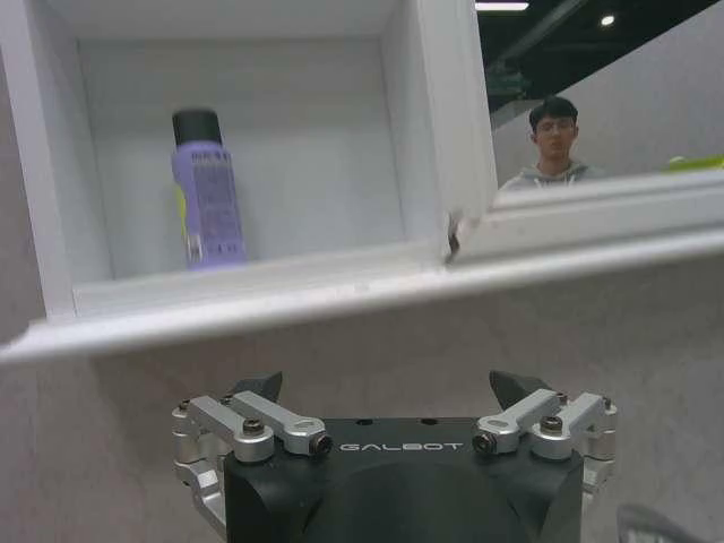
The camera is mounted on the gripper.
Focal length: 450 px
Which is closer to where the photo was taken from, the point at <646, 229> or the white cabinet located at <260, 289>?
The white cabinet located at <260, 289>.
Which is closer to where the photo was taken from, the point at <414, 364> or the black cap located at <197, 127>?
The black cap located at <197, 127>.
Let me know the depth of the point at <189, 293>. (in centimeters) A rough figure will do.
30 centimeters.
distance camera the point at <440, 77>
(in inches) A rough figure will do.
13 inches.
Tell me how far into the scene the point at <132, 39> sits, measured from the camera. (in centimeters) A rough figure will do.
36 centimeters.
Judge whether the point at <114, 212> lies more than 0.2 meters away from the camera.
Yes.
